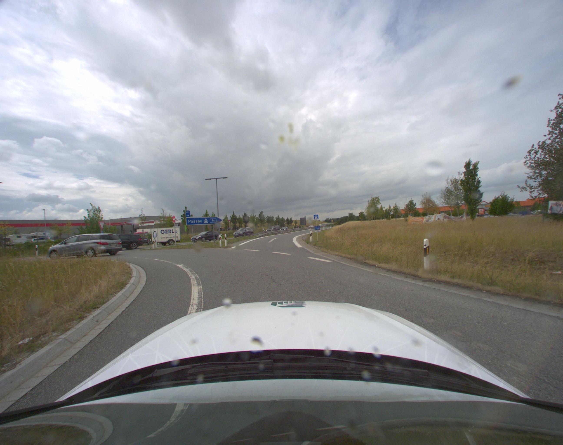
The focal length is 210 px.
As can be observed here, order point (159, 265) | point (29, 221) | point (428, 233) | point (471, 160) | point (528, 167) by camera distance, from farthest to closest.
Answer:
point (29, 221), point (471, 160), point (528, 167), point (428, 233), point (159, 265)

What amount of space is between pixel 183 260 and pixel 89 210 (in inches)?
1378

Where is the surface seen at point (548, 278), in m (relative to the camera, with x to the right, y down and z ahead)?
(6.72, 1.43, 5.38)

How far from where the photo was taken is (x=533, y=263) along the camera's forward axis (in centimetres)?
628

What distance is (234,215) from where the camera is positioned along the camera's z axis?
197ft

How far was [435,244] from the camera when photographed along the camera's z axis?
31.8ft

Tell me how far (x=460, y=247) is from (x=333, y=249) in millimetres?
5511

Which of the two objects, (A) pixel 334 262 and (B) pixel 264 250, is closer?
(A) pixel 334 262

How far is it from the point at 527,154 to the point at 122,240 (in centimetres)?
3028

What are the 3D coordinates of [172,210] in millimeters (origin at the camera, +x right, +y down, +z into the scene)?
(-10646, -992, 19888)

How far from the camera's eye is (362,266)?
23.6ft

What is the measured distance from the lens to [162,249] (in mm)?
18903

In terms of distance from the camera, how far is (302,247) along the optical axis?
46.8 feet

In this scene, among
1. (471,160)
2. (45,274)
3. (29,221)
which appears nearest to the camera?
(45,274)

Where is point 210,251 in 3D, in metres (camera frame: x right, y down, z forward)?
(-5.08, 1.99, 14.26)

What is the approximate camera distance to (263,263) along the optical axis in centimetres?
832

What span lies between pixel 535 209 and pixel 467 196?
6.94 m

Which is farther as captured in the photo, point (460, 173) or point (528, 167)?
point (460, 173)

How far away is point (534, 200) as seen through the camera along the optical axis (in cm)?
1569

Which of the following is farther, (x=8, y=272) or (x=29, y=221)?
(x=29, y=221)

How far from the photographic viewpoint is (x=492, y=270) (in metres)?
5.58

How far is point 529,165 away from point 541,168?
2.15ft

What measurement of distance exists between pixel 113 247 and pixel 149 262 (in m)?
7.09
